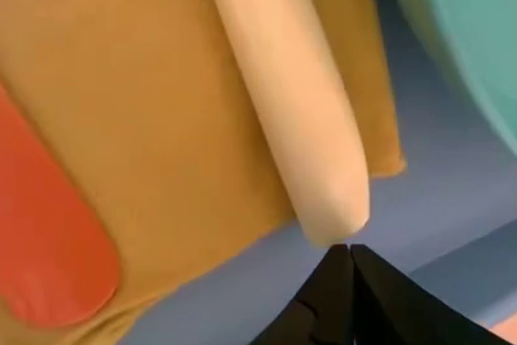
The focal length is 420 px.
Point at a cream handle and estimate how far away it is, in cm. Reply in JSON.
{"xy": [283, 78], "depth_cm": 8.7}
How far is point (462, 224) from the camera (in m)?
0.150
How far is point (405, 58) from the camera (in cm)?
11.4
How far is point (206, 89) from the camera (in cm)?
9.0
